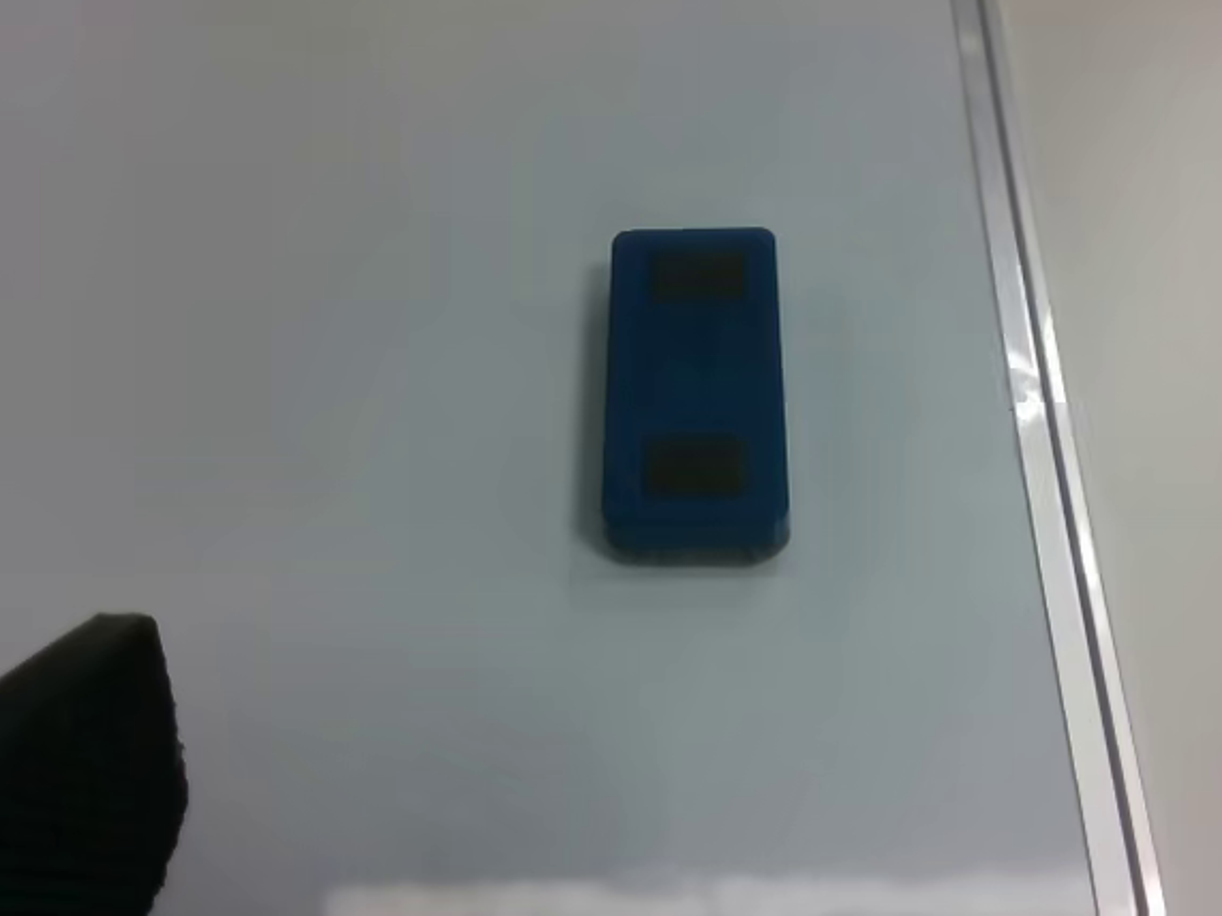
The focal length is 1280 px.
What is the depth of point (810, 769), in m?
0.35
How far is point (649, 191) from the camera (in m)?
0.47
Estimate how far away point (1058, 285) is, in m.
0.45
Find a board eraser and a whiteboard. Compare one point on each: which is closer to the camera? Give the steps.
Board eraser: pixel (698, 397), depth ≈ 38.3 cm
Whiteboard: pixel (322, 210), depth ≈ 47.5 cm
Compare the depths: 38.3 < 47.5
Closer: board eraser
